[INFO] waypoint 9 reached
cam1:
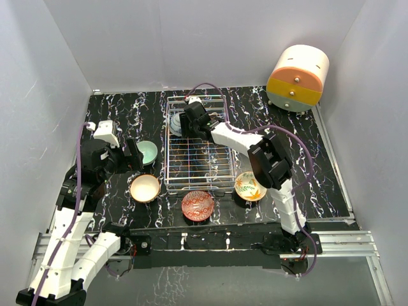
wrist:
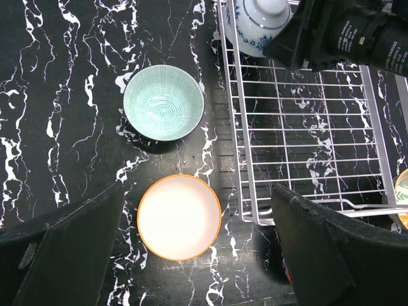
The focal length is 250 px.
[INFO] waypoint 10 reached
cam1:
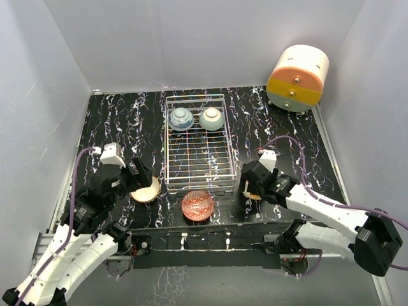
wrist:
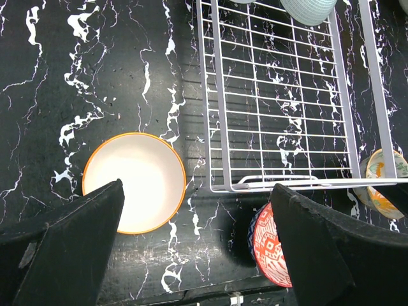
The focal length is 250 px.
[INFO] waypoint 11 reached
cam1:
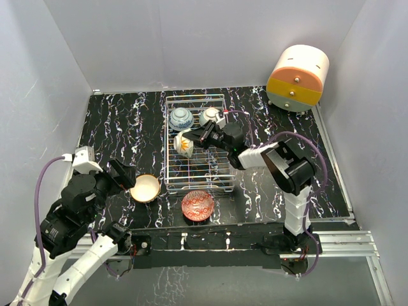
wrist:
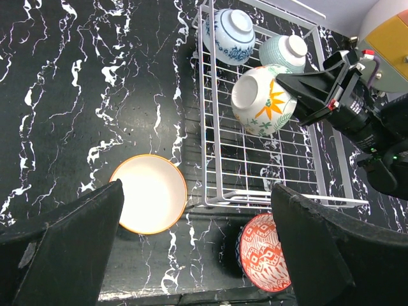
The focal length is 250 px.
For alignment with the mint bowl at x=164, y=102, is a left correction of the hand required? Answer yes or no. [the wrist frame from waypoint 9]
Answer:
Yes.
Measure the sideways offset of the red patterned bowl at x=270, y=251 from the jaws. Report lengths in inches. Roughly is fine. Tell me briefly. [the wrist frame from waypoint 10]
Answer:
Maybe 4 inches to the right.
